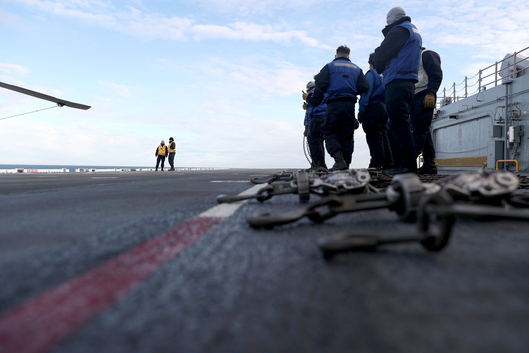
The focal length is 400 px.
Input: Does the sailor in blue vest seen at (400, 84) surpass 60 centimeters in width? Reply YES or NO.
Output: NO
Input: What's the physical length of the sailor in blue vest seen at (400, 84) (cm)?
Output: 197.5 centimeters
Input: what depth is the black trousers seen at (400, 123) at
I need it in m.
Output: 4.887 meters
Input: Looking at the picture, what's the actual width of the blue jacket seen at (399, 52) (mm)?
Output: 537 millimeters
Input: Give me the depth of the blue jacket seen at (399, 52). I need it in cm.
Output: 479.3 centimeters
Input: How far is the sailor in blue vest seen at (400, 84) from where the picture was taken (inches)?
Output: 189.9 inches
